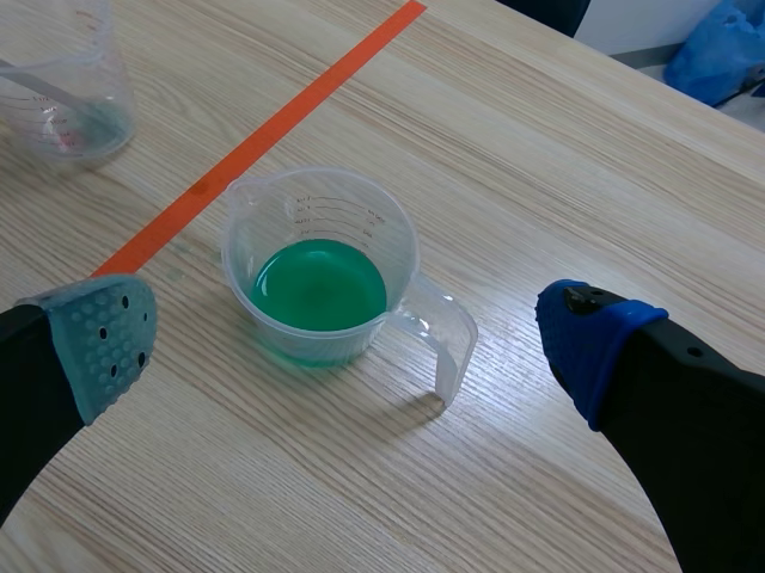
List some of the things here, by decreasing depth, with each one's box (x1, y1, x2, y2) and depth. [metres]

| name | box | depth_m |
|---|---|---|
| blue plastic bag | [665, 0, 765, 105] | 1.507 |
| orange tape strip | [92, 0, 426, 276] | 0.313 |
| clear plastic measuring cup | [0, 0, 134, 159] | 0.269 |
| stirring rod | [0, 58, 115, 130] | 0.267 |
| clear plastic measuring cup | [222, 167, 477, 406] | 0.252 |

